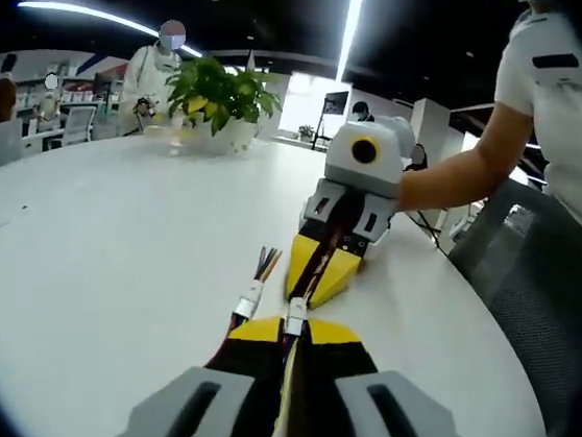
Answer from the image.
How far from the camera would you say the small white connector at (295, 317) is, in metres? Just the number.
0.121

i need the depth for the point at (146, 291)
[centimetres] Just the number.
11.7

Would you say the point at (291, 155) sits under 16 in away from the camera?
No

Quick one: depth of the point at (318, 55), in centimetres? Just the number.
376.1

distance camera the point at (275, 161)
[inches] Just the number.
28.6

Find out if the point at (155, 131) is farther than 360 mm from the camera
Yes

